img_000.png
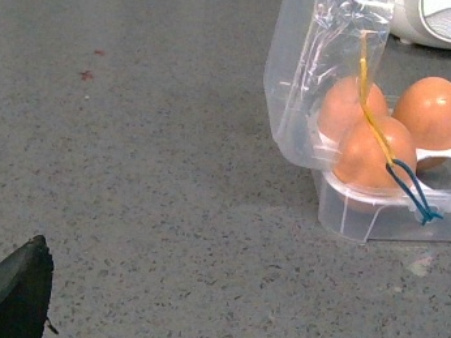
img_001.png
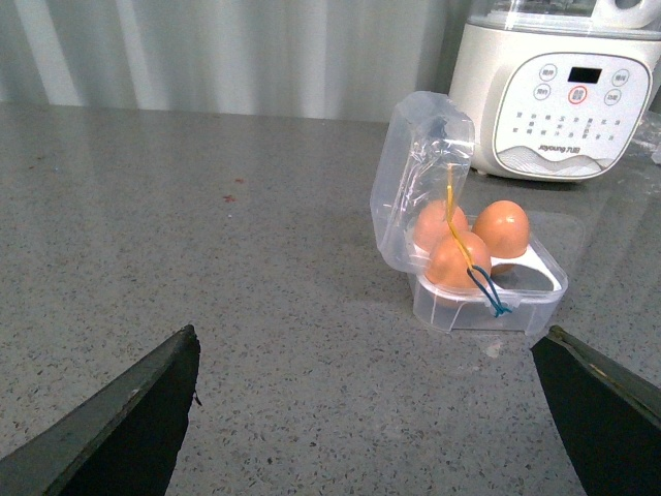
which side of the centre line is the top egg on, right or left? Right.
